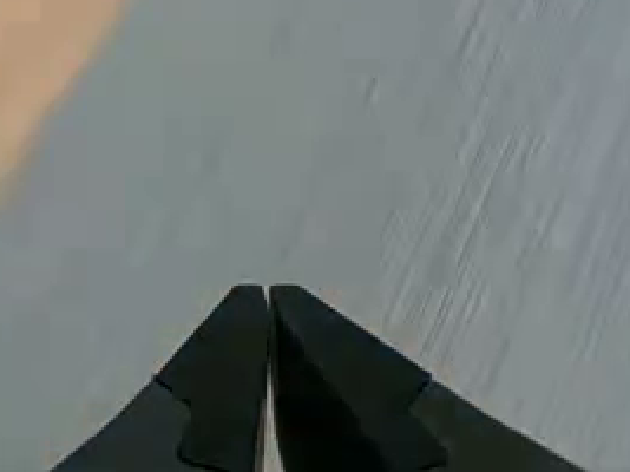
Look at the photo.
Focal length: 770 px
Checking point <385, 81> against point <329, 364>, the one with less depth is point <329, 364>.
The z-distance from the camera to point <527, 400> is 0.230 m.
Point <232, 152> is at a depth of 0.202 m.
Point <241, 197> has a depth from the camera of 0.202 m.
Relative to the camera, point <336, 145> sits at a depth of 0.217 m.
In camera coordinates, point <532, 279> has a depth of 0.238 m.
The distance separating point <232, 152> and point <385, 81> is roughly 0.054 m.
